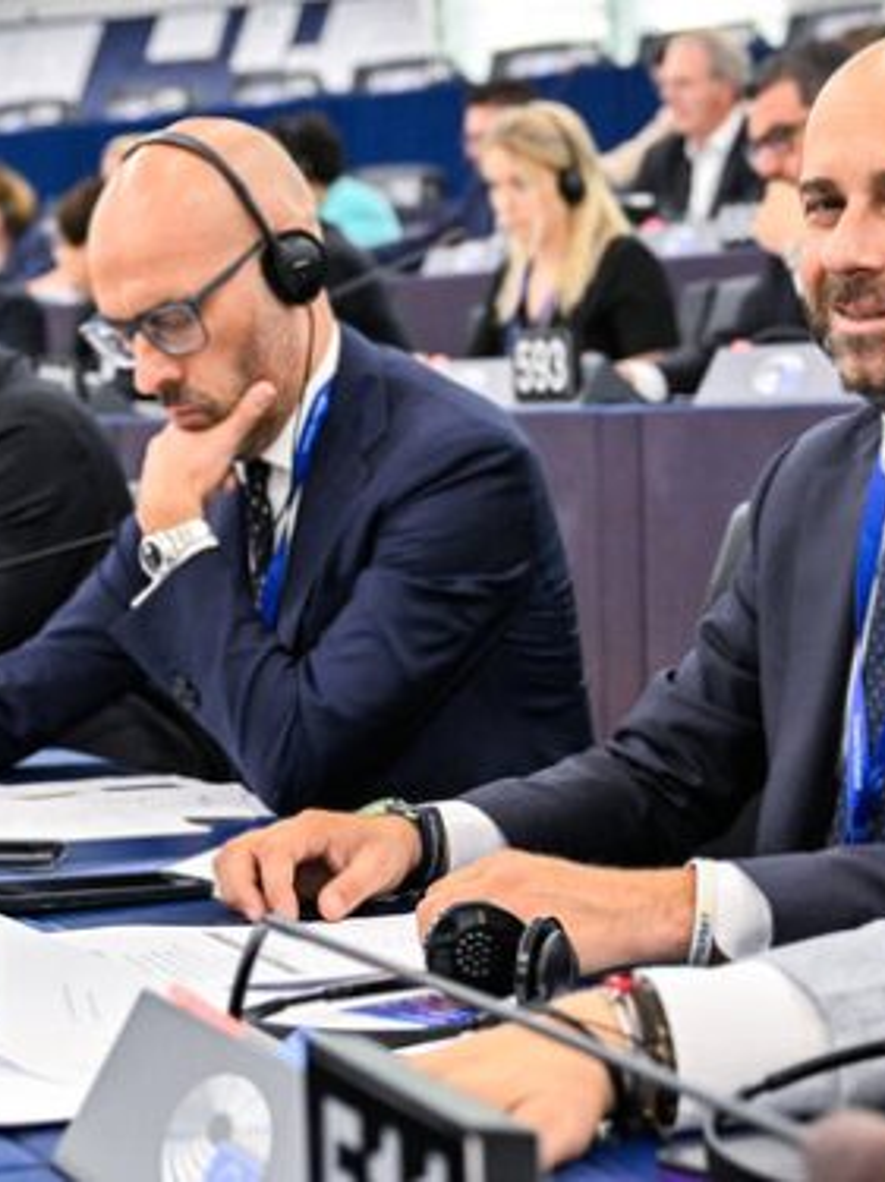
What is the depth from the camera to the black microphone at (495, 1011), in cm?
110.2
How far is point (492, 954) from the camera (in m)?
1.491
